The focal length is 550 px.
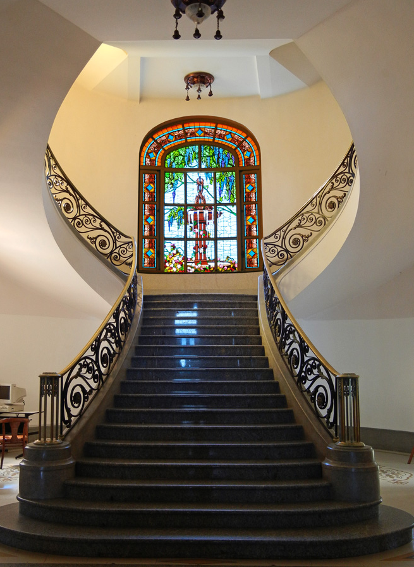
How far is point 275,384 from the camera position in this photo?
6.16m

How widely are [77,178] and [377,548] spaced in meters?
8.16

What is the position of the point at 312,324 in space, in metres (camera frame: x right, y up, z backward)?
(1.84, -0.72, -9.59)

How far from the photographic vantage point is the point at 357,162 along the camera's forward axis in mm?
6001

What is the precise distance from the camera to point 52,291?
874 centimetres

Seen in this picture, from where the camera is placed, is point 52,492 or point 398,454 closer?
point 52,492

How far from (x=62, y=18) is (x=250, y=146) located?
645 centimetres

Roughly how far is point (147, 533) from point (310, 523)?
122cm

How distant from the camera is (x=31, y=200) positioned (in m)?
6.52

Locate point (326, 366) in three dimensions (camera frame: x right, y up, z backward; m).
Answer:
(1.08, -0.75, -4.97)

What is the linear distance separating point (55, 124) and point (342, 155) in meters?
5.19

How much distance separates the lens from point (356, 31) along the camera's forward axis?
188 inches

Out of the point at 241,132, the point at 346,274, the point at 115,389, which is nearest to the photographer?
the point at 115,389

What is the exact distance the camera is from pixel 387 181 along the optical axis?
616 centimetres

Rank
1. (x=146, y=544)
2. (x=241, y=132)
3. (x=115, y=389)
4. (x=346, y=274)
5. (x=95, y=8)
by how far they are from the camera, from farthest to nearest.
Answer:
(x=241, y=132) → (x=346, y=274) → (x=115, y=389) → (x=95, y=8) → (x=146, y=544)

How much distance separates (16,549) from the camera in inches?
155

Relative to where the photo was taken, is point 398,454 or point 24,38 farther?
point 398,454

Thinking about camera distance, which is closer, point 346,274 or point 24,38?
point 24,38

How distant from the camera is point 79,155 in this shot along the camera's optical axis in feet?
33.4

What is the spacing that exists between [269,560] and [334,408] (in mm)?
1543

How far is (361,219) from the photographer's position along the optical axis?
6674 millimetres

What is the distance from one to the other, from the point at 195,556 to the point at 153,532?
0.38 metres

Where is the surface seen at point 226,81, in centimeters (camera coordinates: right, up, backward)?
(36, 372, -1008)
